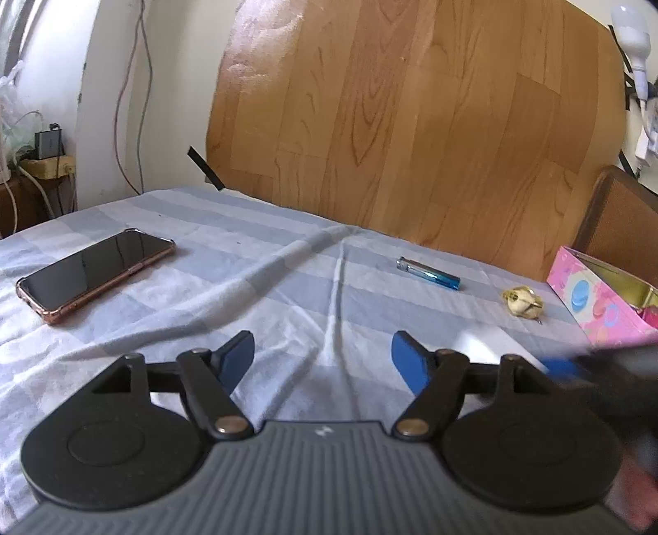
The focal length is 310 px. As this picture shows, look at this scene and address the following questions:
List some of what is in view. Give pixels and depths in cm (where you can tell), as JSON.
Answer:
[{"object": "rose-gold case", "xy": [95, 273], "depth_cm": 21.3}, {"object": "wooden board", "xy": [411, 123], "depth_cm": 42.0}, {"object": "lighter", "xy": [427, 274], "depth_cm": 34.6}, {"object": "socket box", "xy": [45, 164]}, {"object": "trinket", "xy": [522, 303], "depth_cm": 28.8}, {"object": "open pink tin", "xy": [592, 296]}]

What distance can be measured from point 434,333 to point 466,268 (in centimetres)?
22.1

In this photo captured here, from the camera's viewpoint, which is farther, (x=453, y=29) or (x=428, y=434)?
(x=453, y=29)

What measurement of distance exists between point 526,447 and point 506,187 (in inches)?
19.49

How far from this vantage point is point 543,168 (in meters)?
0.398

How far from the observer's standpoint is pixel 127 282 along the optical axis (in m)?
0.223

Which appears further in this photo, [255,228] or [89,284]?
[255,228]

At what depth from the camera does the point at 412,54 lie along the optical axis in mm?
374

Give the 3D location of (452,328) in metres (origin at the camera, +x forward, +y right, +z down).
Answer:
(0.254, 0.117, 0.058)

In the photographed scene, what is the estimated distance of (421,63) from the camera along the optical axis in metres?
0.377

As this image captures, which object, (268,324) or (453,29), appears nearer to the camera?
(268,324)

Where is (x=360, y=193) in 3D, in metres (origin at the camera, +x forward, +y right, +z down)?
(0.488, 0.063, -0.116)

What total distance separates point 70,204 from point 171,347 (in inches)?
19.73

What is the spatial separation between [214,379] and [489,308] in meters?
0.314

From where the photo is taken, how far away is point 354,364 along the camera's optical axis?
19.5 cm

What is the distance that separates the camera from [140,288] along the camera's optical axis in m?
0.220

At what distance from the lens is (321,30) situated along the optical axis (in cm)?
38.8

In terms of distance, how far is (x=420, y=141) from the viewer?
0.429 m
